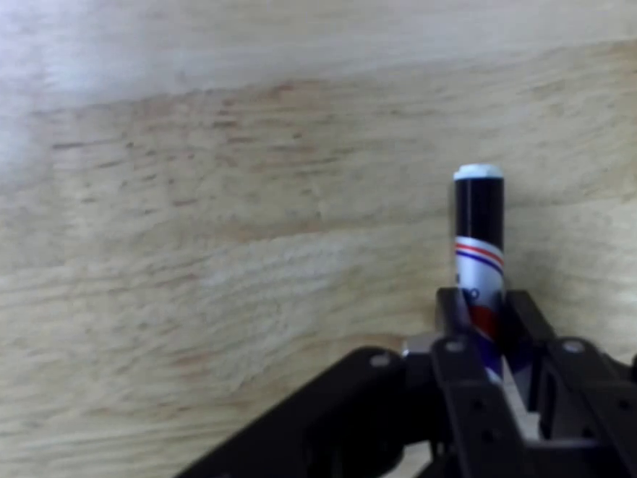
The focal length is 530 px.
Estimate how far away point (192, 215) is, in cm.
18.0
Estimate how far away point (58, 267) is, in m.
0.180
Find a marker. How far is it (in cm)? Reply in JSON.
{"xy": [479, 178], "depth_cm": 16.6}
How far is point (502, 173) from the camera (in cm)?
18.0
